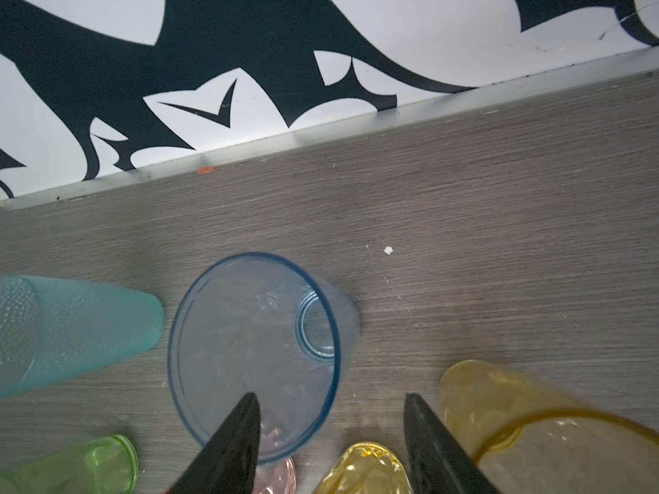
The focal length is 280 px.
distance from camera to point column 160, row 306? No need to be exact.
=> 31 centimetres.
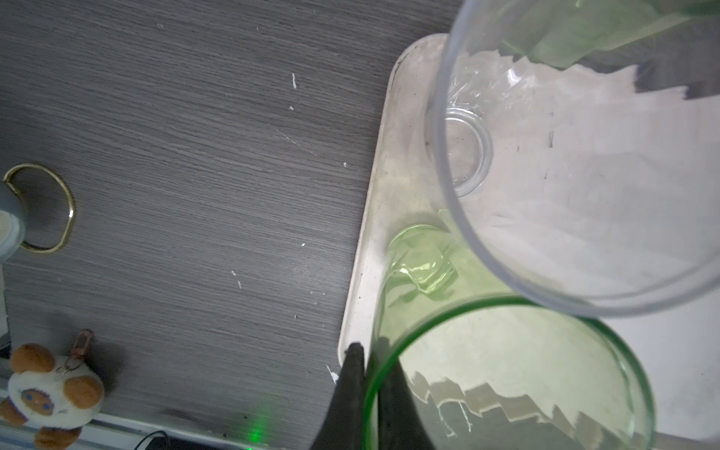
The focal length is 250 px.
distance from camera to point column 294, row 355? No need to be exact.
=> 24 centimetres.
